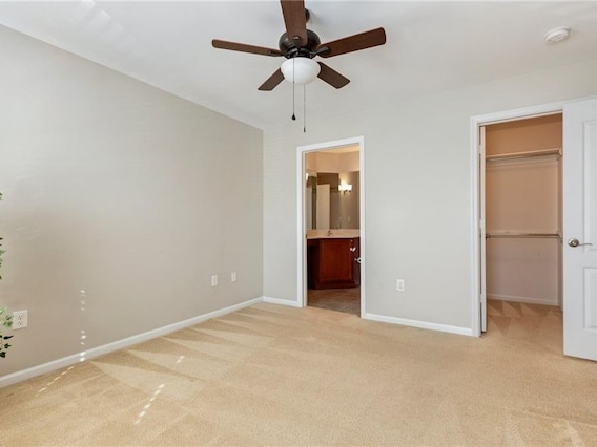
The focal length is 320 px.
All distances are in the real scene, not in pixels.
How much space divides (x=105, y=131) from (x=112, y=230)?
2.75ft

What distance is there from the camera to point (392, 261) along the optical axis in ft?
11.5

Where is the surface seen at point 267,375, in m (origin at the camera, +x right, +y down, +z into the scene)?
(-0.22, 1.09, 2.28)

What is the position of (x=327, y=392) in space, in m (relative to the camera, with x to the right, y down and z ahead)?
(0.19, 1.09, 2.03)

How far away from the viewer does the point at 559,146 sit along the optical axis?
13.2ft

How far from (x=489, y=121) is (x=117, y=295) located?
3.76 metres

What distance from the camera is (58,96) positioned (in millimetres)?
2405

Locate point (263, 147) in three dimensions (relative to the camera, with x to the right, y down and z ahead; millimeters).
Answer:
(-495, -1073, 4457)

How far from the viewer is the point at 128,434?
5.36ft

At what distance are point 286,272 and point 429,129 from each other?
2451mm

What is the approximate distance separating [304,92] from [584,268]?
289cm

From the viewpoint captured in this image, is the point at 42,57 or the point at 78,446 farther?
the point at 42,57

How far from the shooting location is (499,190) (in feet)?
15.0

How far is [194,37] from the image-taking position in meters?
2.30

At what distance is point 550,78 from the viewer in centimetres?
274

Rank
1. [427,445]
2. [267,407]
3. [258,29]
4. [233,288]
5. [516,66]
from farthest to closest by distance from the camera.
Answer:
[233,288], [516,66], [258,29], [267,407], [427,445]

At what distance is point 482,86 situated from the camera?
9.89 feet

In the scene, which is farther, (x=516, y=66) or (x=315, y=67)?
(x=516, y=66)

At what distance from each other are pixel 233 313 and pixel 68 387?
188cm

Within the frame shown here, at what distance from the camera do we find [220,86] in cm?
311

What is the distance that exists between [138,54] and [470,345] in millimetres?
3732

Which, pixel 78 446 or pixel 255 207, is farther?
pixel 255 207

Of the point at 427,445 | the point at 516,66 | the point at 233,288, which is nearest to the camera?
the point at 427,445
